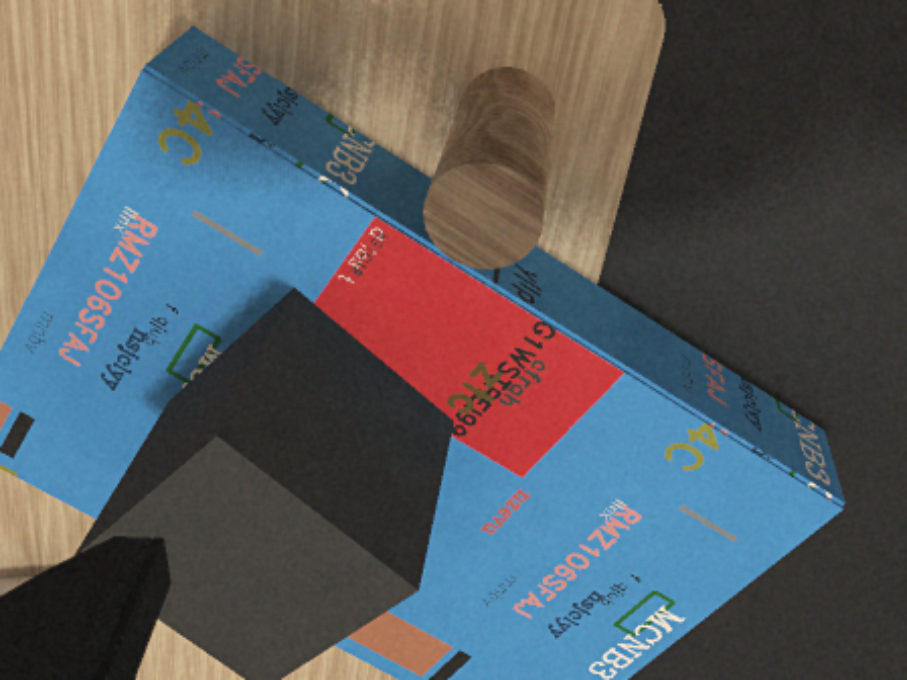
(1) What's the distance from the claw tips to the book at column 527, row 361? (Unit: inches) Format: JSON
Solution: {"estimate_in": 4.2}
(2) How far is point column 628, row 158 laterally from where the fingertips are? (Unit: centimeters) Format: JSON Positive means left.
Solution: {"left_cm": -1.9}
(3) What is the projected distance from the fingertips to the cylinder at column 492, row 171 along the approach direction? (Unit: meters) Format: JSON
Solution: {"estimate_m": 0.075}
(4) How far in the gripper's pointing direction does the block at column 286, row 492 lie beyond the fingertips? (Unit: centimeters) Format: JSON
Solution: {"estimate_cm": 5.4}
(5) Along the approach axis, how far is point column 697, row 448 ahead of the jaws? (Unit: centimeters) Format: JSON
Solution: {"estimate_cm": 9.6}
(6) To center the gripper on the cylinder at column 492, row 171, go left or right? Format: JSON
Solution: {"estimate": "left"}
